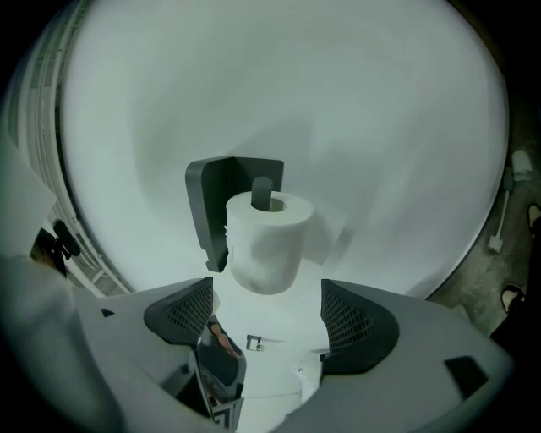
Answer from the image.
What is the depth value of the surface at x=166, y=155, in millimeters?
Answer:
185 mm
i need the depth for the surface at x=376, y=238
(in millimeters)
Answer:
216 mm
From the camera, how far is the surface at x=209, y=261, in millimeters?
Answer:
166 mm
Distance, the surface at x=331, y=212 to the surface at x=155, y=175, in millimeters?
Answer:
352 mm
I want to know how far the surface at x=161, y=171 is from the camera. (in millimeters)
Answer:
202 mm
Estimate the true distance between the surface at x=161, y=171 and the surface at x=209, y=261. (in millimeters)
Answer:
207 mm
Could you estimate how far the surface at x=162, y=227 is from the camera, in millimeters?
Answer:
280 mm
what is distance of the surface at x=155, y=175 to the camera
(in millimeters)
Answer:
207 mm
